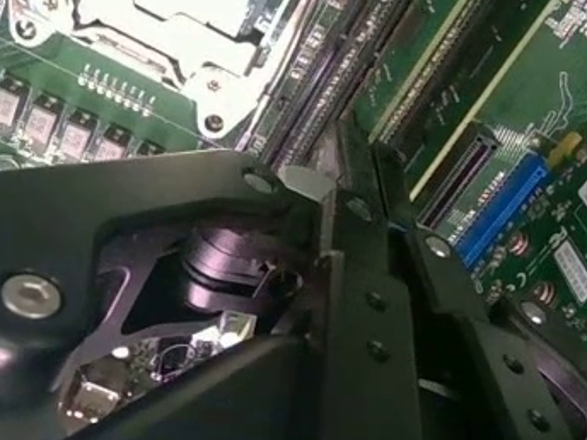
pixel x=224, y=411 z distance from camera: 7.6 cm
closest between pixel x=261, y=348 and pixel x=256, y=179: pixel x=261, y=348
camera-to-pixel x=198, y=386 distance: 7.8 cm
